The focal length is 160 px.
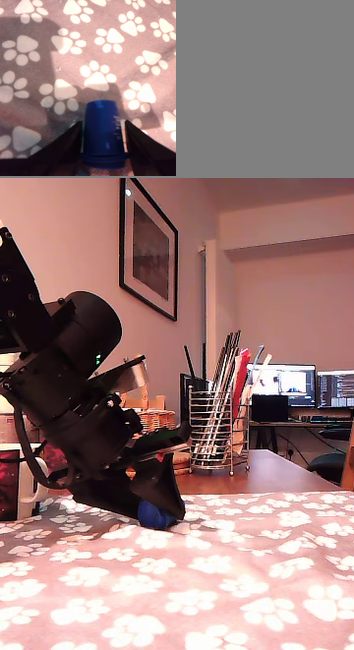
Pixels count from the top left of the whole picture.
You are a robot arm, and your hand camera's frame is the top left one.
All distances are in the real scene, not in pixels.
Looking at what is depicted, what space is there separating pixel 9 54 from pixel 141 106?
0.416ft

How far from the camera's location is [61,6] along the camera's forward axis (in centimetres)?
17.9

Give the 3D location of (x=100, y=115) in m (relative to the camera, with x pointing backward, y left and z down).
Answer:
(-0.111, -0.009, 0.019)

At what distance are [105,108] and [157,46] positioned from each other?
0.112 m

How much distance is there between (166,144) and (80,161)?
0.076 metres

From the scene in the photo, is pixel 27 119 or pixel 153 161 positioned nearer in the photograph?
pixel 153 161

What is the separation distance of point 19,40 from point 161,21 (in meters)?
0.160

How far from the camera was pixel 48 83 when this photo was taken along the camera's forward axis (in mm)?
146

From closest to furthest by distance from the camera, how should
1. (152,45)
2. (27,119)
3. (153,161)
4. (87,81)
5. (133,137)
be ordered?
(153,161), (133,137), (27,119), (87,81), (152,45)

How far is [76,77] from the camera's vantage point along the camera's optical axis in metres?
0.153

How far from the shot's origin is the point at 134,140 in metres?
0.098

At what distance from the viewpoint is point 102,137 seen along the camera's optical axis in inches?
4.07

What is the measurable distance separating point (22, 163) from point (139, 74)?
137 millimetres

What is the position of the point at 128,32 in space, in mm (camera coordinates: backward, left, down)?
(-183, -45, -62)

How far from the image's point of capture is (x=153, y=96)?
158 millimetres

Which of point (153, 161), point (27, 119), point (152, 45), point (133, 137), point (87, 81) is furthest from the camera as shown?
point (152, 45)

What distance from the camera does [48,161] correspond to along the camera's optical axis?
71 mm

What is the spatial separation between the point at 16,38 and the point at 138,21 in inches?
5.24

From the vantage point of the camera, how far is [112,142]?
102 millimetres

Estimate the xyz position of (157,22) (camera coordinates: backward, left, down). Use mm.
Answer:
(-196, -84, -78)

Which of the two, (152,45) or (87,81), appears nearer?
(87,81)

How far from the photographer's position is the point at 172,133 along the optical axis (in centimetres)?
14.6

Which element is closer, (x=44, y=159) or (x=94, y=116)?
(x=44, y=159)
